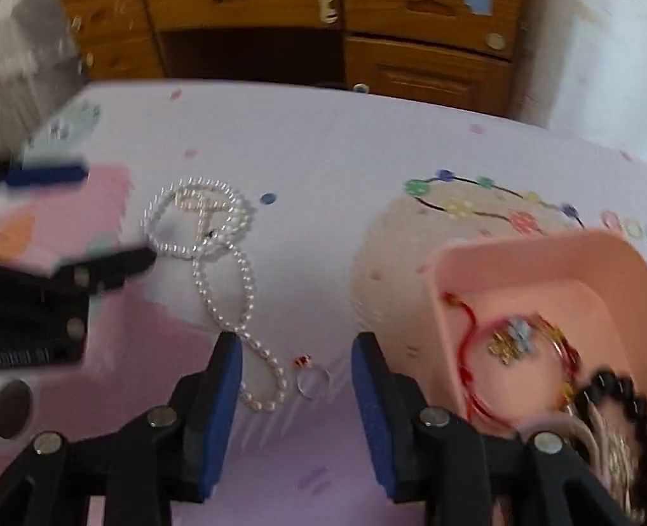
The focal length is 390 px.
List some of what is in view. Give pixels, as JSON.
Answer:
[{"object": "ring", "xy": [315, 381]}, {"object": "pink tray", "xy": [632, 287]}]

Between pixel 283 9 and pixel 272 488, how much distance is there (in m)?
0.793

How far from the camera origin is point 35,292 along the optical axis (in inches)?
4.87

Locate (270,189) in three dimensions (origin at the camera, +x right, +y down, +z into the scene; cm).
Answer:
(-3.6, -5.0, 26.0)

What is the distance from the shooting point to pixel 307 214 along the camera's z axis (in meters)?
0.245

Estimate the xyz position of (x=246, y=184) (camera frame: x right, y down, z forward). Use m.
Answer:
(-0.053, -0.054, 0.265)

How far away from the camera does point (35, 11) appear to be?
747mm

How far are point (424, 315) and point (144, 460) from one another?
140mm

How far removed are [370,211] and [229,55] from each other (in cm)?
84.7

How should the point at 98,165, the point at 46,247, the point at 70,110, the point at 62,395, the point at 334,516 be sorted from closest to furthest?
the point at 334,516 → the point at 62,395 → the point at 46,247 → the point at 98,165 → the point at 70,110

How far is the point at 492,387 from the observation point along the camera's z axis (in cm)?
17.1

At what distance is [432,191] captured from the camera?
25.2 cm

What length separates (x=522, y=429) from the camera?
14.5 cm

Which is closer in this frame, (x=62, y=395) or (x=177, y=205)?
(x=62, y=395)

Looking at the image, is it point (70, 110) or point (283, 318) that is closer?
point (283, 318)

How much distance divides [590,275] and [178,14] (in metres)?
0.930

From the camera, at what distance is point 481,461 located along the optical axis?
65 millimetres

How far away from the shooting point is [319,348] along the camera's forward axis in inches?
7.61
